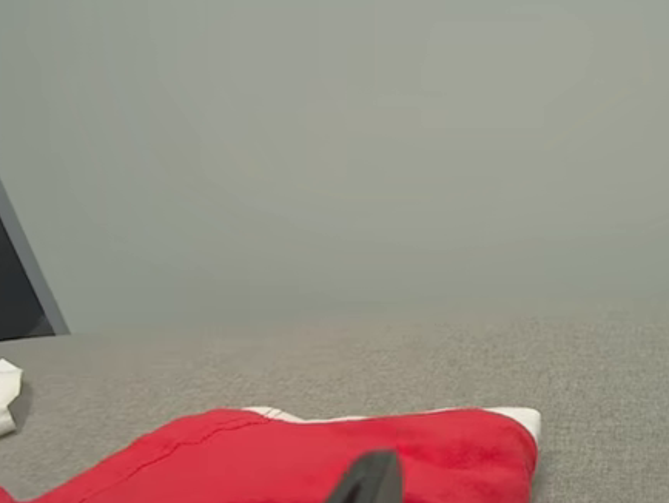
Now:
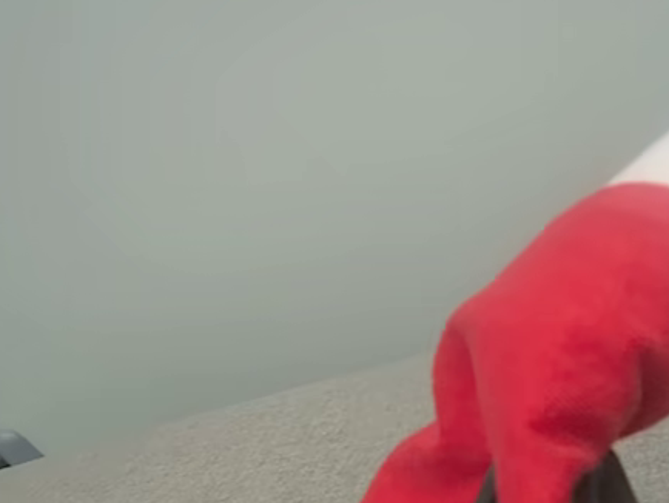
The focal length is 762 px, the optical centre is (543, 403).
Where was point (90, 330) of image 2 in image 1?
[186, 267]
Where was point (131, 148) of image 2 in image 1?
[280, 133]
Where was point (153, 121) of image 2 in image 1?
[305, 117]
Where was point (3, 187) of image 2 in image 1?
[165, 137]
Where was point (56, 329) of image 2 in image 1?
[158, 259]
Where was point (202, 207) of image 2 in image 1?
[318, 190]
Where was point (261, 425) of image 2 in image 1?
[378, 317]
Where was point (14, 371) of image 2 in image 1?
[106, 286]
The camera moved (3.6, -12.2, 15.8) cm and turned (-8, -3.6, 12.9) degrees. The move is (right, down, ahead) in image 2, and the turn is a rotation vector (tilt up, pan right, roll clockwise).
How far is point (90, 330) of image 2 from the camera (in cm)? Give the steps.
Match in image 1: (186, 267)
Lens distortion: small
Corrected for the turn = (186, 267) rotated by (8, 3.6, -12.9) degrees = (201, 239)
Shift in x = 201 - 90 = 111 px
Pixels from centre = 201 - 543 = -342 px
Depth = (focal length * move right - pixels from centre * move ahead) / shift = (762 * 3.6 - (-342) * 15.8) / 111 = (2743.2 - (-5403.6)) / 111 = 8146.8 / 111 = 73.4 cm
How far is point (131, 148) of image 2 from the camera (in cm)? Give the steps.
Match in image 1: (280, 133)
Lens distortion: small
Corrected for the turn = (280, 133) rotated by (8, 3.6, -12.9) degrees = (252, 79)
Shift in x = 252 - 131 = 121 px
Pixels from centre = 252 - 543 = -291 px
Depth = (focal length * move right - pixels from centre * move ahead) / shift = (762 * 3.6 - (-291) * 15.8) / 121 = (2743.2 - (-4597.8)) / 121 = 7341 / 121 = 60.7 cm
